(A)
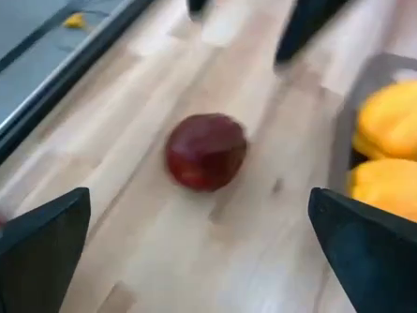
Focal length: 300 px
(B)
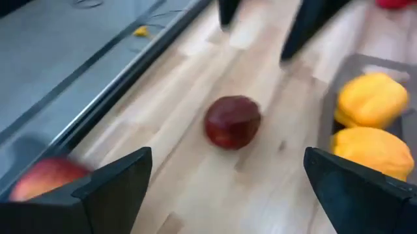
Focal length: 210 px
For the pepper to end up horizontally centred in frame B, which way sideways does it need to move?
Left
